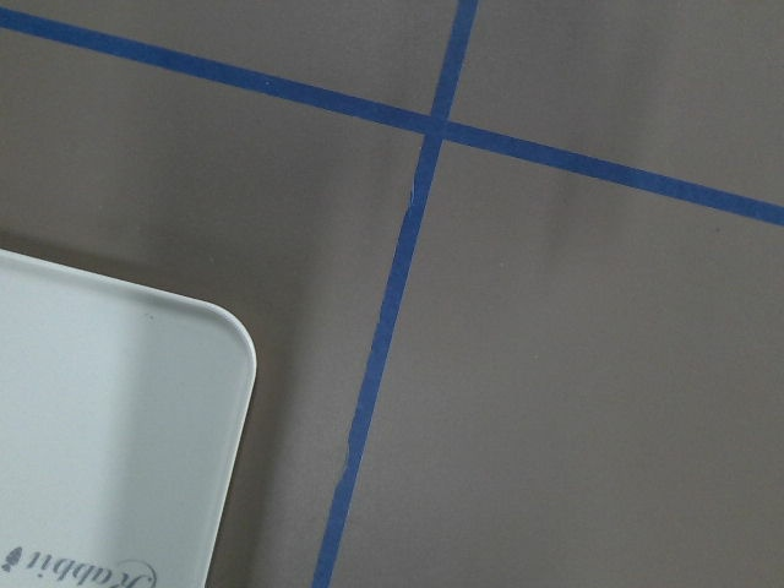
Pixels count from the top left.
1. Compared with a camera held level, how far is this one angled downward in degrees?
84
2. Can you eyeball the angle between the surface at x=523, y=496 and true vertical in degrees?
90
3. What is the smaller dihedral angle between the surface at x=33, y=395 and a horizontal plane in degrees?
0
